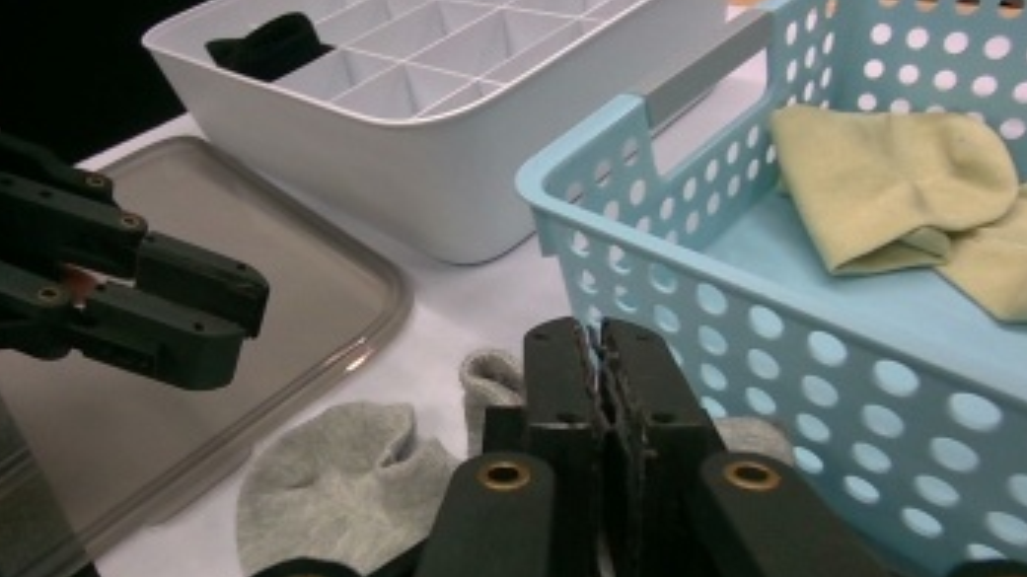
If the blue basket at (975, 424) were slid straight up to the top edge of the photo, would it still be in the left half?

No.

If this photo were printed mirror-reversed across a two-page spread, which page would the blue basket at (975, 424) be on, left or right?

Left.

